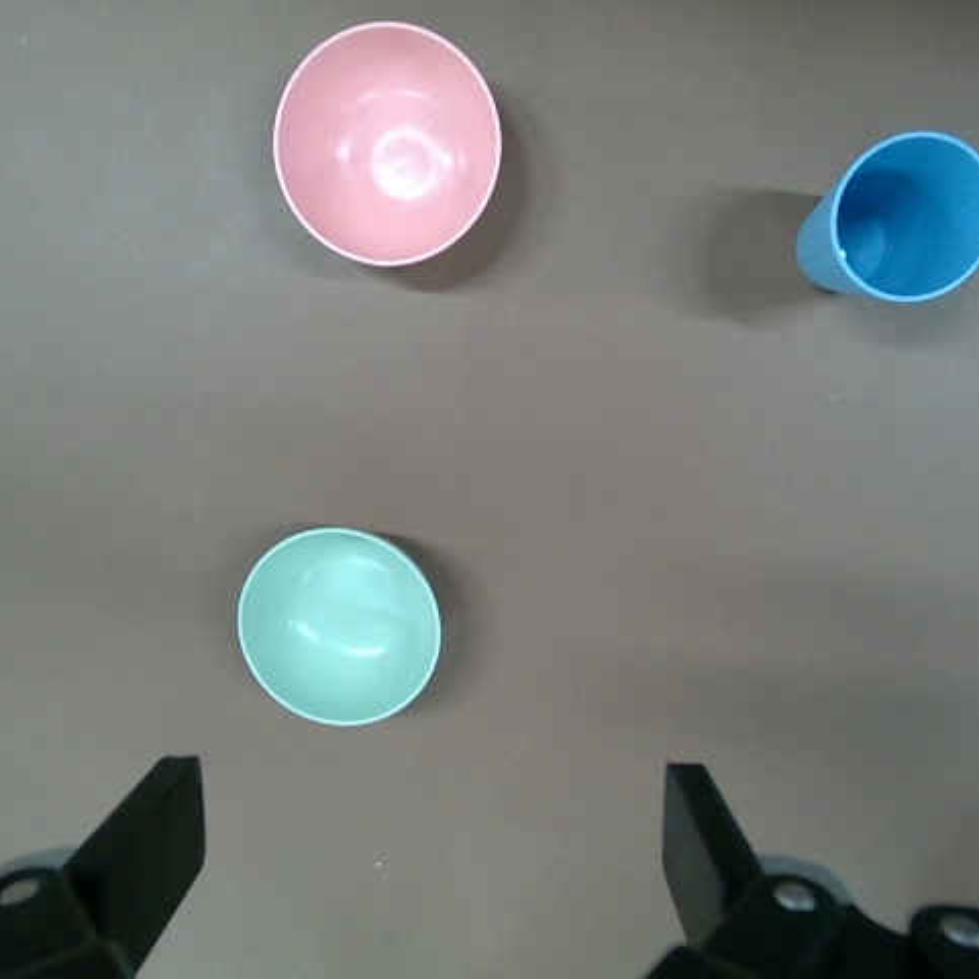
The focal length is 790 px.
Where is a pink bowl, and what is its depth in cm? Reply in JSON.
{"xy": [386, 123], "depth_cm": 49.8}
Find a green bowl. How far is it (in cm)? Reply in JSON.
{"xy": [339, 623], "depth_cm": 56.3}
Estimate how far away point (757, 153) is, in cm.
49.4
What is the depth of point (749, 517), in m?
0.53
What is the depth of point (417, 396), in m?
0.54
